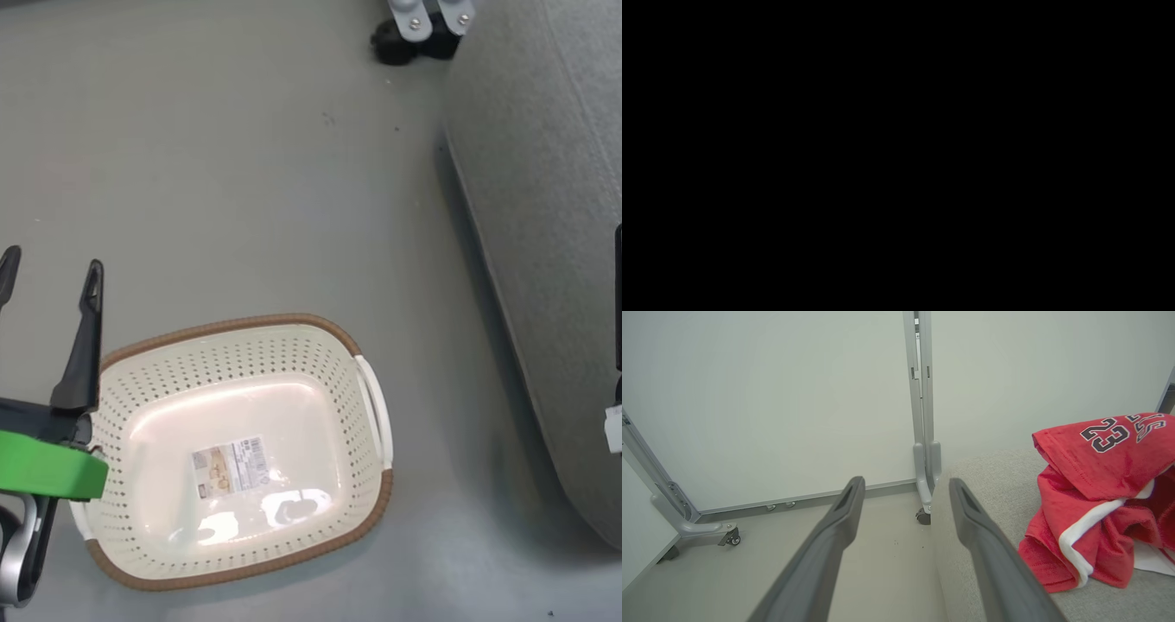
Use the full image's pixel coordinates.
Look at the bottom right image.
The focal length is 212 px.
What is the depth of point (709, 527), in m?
0.758
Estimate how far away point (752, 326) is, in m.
0.580
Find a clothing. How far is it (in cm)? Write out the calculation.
Location: (1101, 492)
Edge pixels: (1096, 419), (1096, 579)
Span in the image = 579 - 419 = 160 px
Actual span: about 16.5 cm
Distance from the camera = focal length * actual span / span in the image = 212 * 16.5 / 160 = 21.9 cm
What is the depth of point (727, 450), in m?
0.750
